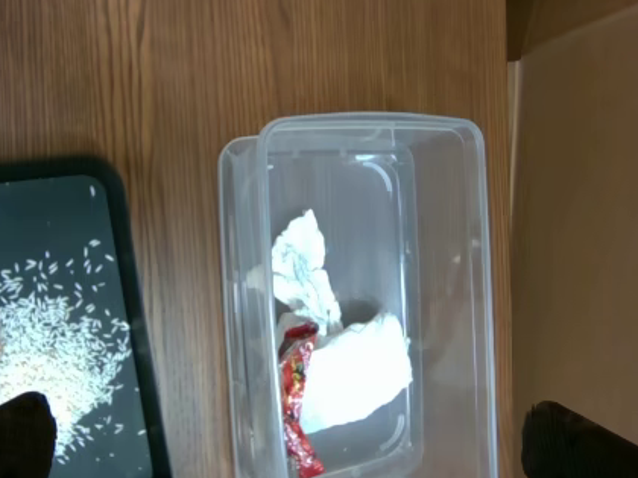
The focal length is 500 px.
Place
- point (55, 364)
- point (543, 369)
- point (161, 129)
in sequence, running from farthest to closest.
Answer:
point (543, 369) > point (161, 129) > point (55, 364)

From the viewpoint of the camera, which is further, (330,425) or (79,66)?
(330,425)

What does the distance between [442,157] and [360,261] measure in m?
0.118

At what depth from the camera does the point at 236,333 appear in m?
0.410

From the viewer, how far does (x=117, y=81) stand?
0.367 metres

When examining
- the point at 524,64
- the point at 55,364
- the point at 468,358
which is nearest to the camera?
the point at 55,364

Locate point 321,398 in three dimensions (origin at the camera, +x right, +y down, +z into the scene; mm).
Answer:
(2, 132, 407)

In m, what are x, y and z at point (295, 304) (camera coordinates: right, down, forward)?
(-0.020, 0.054, 0.404)

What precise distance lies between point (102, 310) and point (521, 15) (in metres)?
0.561

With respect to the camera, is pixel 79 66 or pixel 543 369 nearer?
pixel 79 66

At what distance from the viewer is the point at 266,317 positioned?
12.50 inches

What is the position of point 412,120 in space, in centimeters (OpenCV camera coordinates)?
(6.8, -8.6, 36.6)

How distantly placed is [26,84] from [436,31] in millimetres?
378

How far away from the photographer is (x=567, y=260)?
529mm

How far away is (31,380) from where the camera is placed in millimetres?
340

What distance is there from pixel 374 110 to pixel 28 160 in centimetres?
29.7

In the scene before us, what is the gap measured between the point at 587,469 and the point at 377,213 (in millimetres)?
396

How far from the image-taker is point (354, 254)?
0.458m

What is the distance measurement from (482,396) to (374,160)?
228 mm

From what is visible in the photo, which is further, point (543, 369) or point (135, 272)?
point (543, 369)

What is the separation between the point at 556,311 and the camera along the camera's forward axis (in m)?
0.535

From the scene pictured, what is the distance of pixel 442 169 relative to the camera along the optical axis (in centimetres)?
42.9

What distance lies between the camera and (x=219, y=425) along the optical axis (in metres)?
0.406
